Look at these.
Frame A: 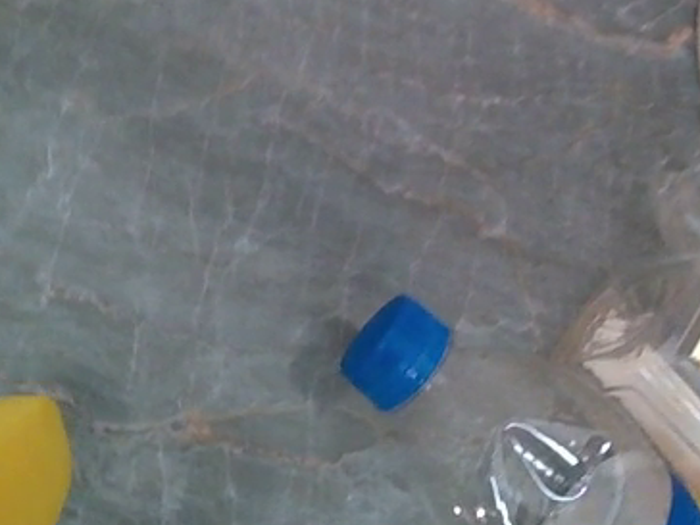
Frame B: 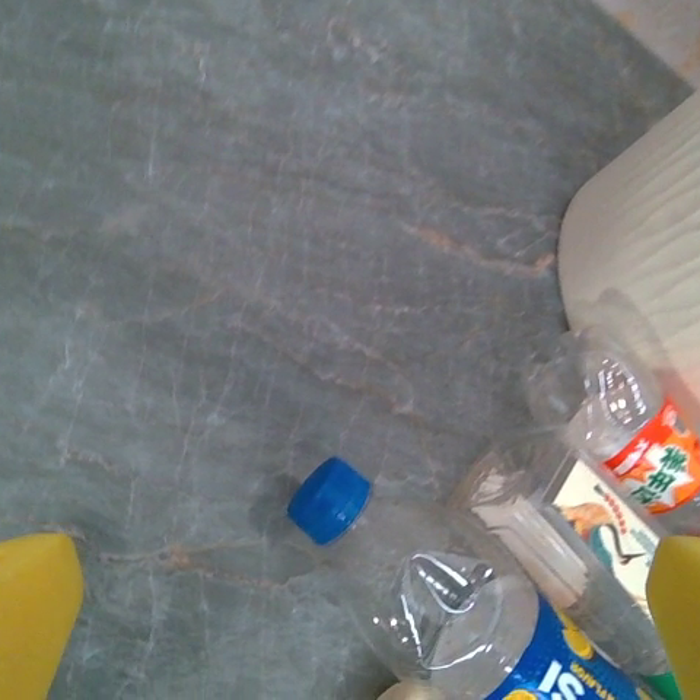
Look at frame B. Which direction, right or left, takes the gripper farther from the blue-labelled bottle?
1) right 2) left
2
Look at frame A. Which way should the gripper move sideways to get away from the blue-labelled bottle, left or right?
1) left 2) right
1
